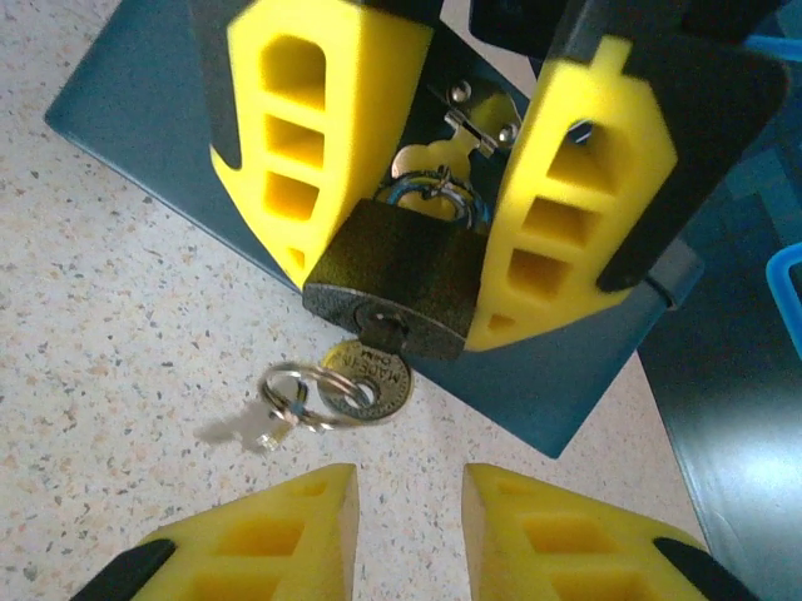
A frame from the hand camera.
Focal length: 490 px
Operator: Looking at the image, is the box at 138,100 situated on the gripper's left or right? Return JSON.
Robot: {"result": "left"}
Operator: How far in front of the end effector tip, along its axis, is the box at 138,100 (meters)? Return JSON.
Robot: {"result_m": 0.057}
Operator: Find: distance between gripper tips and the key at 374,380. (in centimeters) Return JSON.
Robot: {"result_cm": 2.3}
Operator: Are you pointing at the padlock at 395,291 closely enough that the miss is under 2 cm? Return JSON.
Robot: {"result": false}
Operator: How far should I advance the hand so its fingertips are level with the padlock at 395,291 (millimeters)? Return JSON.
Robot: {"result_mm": 9}
